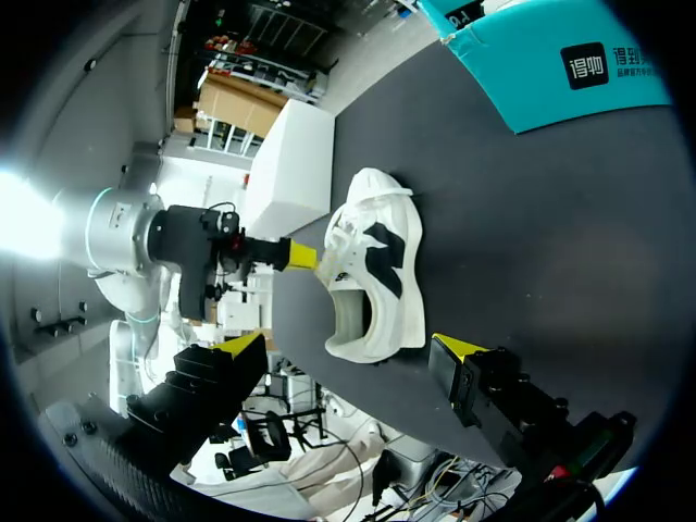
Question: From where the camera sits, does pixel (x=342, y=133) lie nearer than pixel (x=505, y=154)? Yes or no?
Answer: no

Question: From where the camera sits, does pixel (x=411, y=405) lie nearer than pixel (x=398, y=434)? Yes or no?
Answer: yes

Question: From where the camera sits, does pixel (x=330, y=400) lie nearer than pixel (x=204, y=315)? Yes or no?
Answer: no

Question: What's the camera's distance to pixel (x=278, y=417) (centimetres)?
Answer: 153.0

